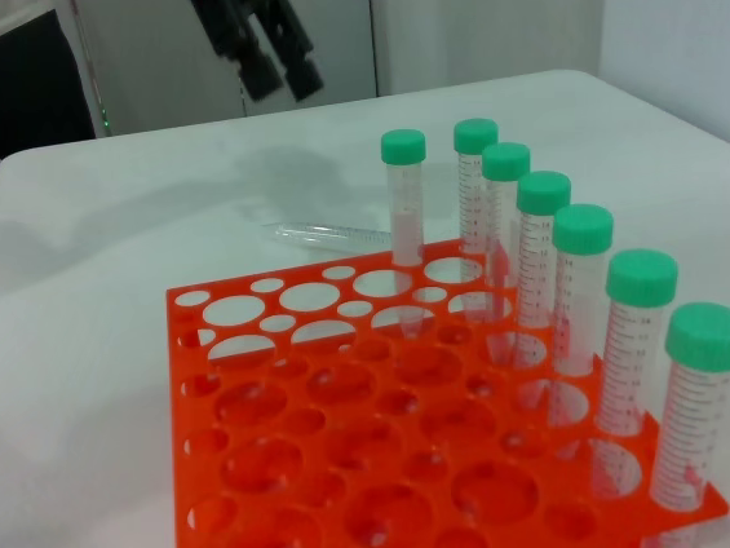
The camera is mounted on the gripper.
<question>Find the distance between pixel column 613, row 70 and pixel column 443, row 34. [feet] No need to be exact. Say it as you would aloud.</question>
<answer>three feet</answer>
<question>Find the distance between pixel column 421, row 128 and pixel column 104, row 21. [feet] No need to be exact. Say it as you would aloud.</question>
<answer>five feet</answer>
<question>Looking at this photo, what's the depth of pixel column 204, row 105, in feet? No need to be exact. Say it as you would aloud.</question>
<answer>seven feet</answer>
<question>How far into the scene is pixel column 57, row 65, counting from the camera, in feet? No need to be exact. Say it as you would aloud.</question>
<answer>four feet</answer>
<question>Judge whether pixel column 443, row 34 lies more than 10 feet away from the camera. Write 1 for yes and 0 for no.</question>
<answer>0</answer>
